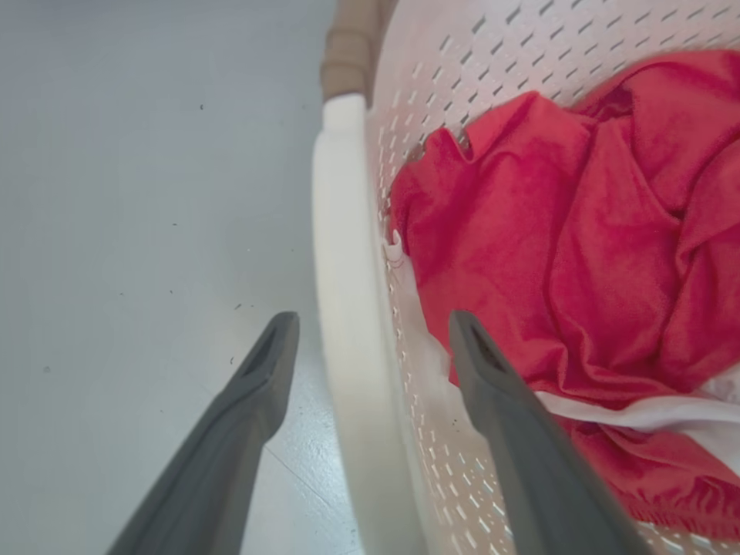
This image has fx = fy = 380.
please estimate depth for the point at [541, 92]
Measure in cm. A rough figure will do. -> 18
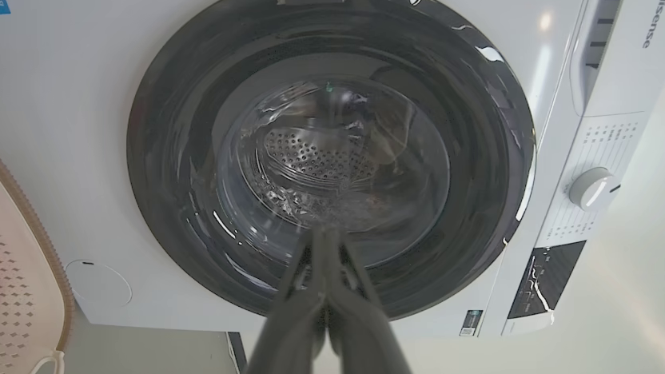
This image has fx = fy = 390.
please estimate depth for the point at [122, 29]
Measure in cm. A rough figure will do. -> 42
